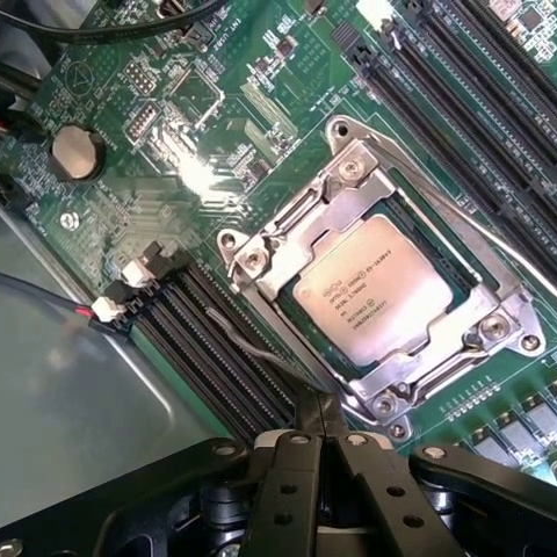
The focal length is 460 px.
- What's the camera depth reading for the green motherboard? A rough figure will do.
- about 6 in
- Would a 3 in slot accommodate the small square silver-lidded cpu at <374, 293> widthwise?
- yes
